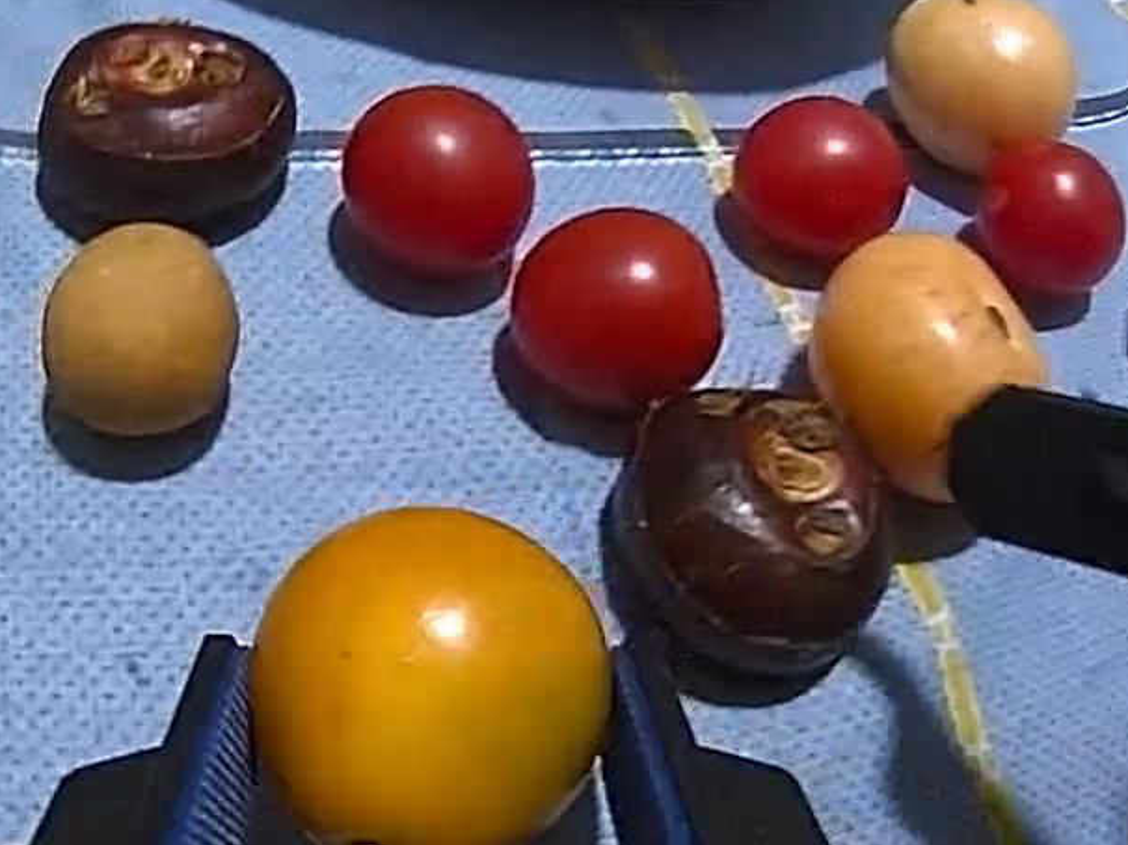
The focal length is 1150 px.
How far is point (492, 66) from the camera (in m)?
0.224
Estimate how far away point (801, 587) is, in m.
0.132
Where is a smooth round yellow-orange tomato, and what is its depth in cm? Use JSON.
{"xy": [425, 678], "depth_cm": 10.4}
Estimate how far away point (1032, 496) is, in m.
0.116
